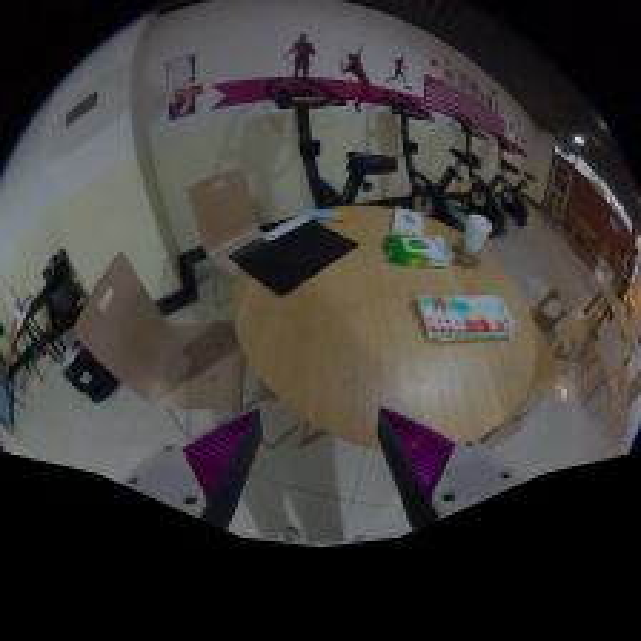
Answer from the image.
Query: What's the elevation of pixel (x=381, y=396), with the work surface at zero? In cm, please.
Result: 0.0 cm
